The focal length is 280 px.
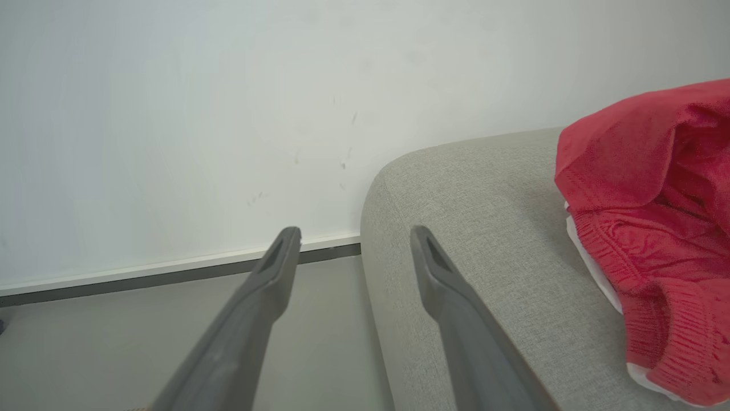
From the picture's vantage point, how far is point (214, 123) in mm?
466

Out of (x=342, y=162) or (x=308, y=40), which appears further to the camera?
(x=342, y=162)

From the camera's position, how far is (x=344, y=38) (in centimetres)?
41.7

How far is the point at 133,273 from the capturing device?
0.626 metres

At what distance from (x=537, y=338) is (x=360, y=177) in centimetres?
44.1

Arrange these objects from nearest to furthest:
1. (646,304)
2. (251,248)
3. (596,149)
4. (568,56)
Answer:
(646,304), (596,149), (568,56), (251,248)

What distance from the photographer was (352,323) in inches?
21.68

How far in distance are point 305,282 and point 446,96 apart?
0.482m

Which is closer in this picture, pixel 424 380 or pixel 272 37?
pixel 424 380

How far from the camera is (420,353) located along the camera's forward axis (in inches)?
8.81

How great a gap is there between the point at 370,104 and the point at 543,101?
0.327 metres

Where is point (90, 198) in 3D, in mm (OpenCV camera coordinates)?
(-534, -53, 515)

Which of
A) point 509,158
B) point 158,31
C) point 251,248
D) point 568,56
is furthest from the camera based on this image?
point 251,248

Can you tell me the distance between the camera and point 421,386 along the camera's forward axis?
0.707 feet

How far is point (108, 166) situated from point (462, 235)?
2.013 ft

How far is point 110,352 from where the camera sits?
0.538 m

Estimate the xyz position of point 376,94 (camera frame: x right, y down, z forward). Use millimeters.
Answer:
(19, -225, 470)

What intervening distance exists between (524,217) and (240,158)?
472 millimetres

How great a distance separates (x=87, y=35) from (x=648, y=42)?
0.916m

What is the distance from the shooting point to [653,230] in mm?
153

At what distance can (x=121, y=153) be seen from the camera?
0.475 meters

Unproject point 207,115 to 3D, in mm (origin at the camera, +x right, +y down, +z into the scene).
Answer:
(-264, -186, 457)

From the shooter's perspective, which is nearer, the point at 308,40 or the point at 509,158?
the point at 509,158
